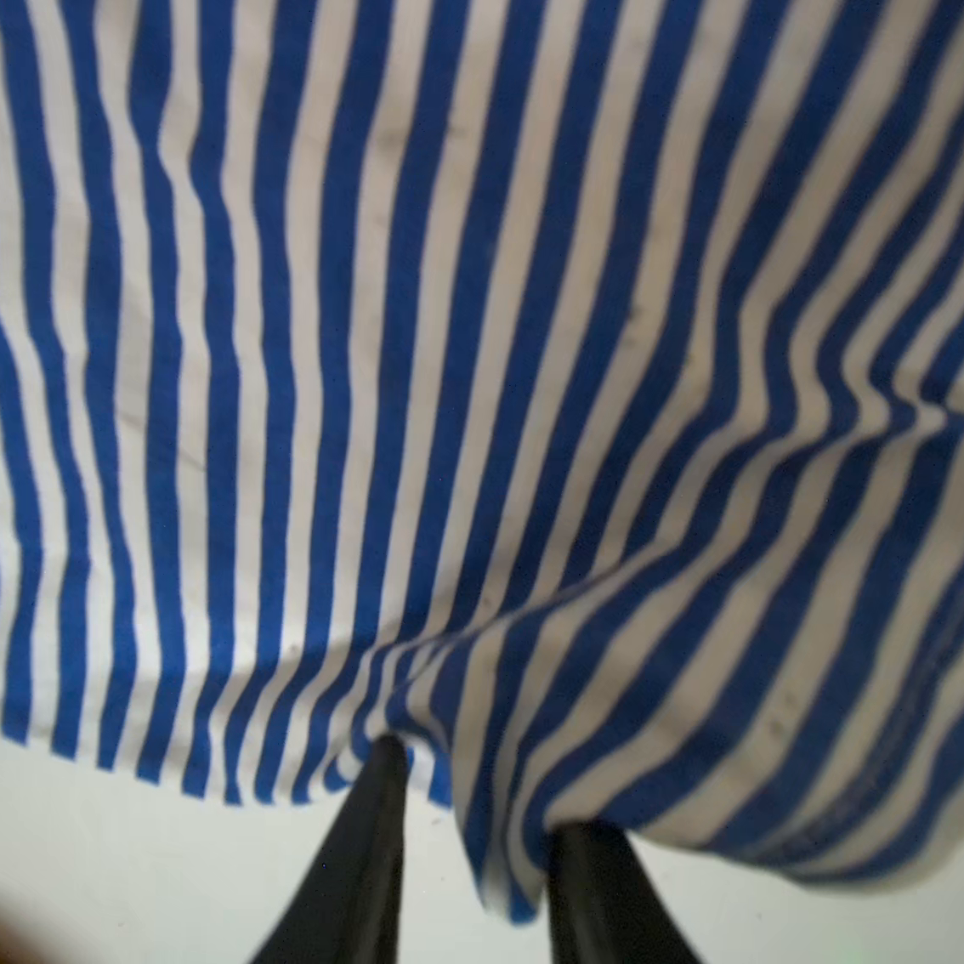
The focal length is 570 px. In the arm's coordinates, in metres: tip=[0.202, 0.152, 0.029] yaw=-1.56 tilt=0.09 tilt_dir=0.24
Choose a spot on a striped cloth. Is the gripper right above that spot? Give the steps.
Striped cloth: at (287, 353)
Going straight down, the gripper lands at: (467, 669)
Error right in the image ≈ -0.027 m
Error up in the image ≈ 0.060 m
Image right, in the arm's axes = (cos(yaw), sin(yaw)) = (cos(-1.56), sin(-1.56)) = (0.011, -1.000)
Image up, in the arm's axes = (-sin(yaw), cos(yaw)) = (1.000, 0.011)
Move = error right × image right + error up × image up = -0.027 × (0.011, -1.000) + 0.060 × (1.000, 0.011) = (0.060, 0.028) m
New position = tip + move = (0.202, 0.152) + (0.060, 0.028) = (0.262, 0.180) m
Distance to move = √(0.060² + 0.028²) = 0.066 m
Lined up (within 0.02 m)? 0.066 ≥ 0.02, so no
